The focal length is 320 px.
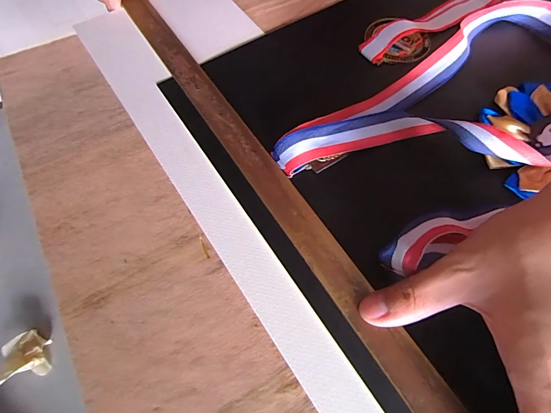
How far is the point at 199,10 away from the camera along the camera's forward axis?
1.047 ft

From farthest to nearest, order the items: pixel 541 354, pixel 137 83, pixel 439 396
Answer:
1. pixel 137 83
2. pixel 439 396
3. pixel 541 354

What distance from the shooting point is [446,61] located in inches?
10.54

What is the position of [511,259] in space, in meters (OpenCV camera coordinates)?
(0.102, 0.023, 0.141)

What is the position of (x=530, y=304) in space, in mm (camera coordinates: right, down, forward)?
(105, 41, 134)

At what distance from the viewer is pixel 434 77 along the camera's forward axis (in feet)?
0.881

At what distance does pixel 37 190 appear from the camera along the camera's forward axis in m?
0.226

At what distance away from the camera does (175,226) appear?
0.718 ft

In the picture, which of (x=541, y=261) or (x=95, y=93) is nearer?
(x=541, y=261)

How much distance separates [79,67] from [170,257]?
0.666 ft

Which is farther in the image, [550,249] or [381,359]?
[381,359]

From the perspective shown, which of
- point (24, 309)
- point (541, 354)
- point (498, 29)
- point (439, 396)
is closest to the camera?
point (541, 354)

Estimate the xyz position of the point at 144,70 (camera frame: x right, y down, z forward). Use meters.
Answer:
(-0.117, -0.121, 0.283)

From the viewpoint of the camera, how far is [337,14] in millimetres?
322

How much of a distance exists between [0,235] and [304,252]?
0.213 meters

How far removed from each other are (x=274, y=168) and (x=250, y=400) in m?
0.147

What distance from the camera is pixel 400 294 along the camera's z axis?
176 mm

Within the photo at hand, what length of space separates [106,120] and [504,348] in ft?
0.971

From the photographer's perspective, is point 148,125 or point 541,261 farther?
point 148,125

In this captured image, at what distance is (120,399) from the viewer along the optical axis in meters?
0.175

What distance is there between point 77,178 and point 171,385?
15.9 centimetres

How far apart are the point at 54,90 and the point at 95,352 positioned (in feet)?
0.715

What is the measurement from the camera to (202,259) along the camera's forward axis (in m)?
0.210
